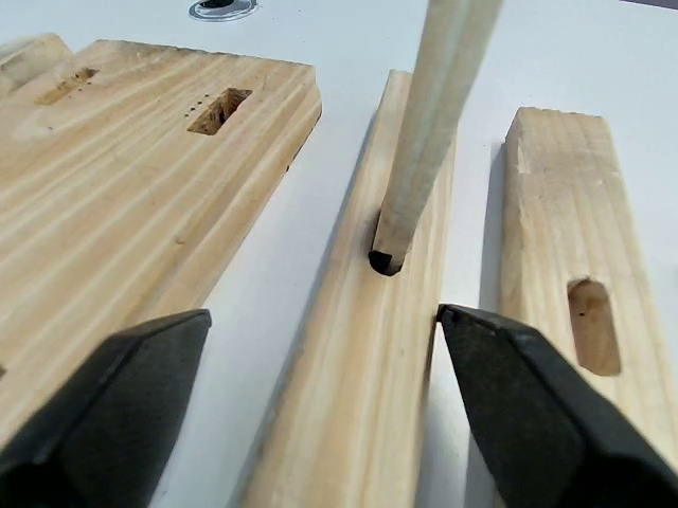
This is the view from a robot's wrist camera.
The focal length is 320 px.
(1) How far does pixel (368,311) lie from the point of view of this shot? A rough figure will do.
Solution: About 9 centimeters
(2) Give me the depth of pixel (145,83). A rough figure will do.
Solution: About 17 centimeters
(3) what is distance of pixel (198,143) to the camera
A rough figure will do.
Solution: About 14 centimeters
